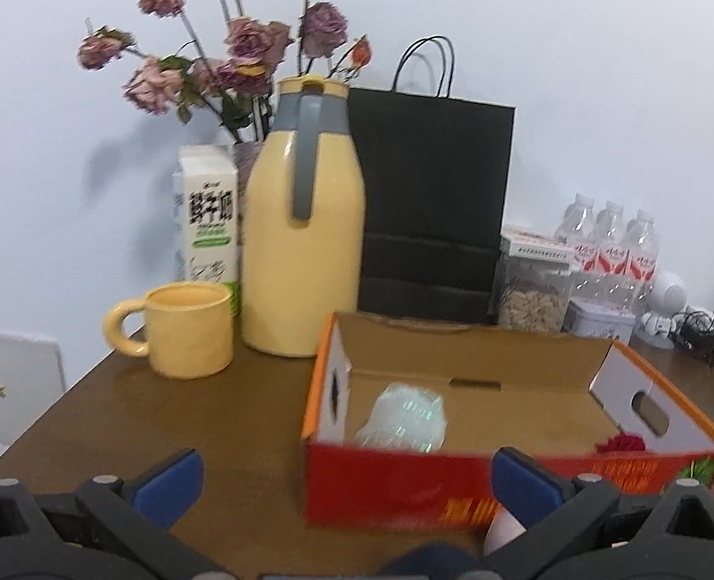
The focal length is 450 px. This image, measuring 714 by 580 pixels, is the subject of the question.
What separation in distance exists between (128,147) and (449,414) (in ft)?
2.228

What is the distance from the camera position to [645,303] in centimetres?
69.1

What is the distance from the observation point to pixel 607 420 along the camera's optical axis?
41.7 centimetres

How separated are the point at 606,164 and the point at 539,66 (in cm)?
19.9

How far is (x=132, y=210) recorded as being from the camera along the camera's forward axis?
730 millimetres

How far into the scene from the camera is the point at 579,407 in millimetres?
441

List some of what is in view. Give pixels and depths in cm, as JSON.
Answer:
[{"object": "yellow thermos jug", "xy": [303, 238], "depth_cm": 46.7}, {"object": "open red-and-orange cardboard box", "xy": [394, 490], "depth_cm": 24.7}, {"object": "small red flower", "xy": [624, 443], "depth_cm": 32.0}, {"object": "milk carton", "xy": [208, 220], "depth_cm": 55.6}, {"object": "black paper bag", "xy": [436, 202], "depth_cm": 59.9}, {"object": "yellow mug", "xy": [187, 329], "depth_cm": 41.9}]

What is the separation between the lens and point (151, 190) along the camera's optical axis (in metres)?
0.720

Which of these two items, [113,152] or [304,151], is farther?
[113,152]

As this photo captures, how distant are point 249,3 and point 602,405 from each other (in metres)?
0.774

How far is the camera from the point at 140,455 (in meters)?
0.308

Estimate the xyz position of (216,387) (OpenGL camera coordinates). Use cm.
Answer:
(-13.8, -9.4, -42.2)

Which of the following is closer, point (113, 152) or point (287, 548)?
point (287, 548)

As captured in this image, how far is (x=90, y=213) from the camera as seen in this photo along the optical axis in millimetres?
733

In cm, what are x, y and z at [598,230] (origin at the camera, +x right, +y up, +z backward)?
(40.5, 10.8, -68.3)

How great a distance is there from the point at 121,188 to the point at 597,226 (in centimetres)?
82.6

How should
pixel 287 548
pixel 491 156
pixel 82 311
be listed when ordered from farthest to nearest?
pixel 82 311, pixel 491 156, pixel 287 548

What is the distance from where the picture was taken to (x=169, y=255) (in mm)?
750
